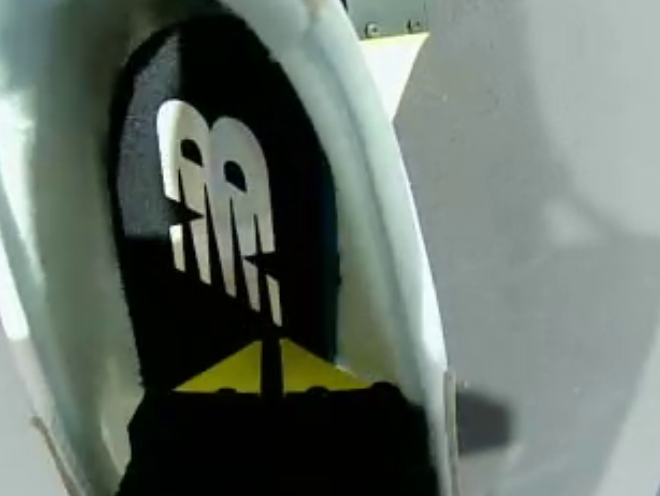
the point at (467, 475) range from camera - 20.5 centimetres
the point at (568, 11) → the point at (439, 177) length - 9.4 centimetres
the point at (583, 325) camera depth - 19.3 centimetres
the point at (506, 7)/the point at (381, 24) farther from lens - the point at (506, 7)
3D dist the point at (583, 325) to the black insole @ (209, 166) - 18.4 centimetres
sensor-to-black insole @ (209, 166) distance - 10.6 centimetres
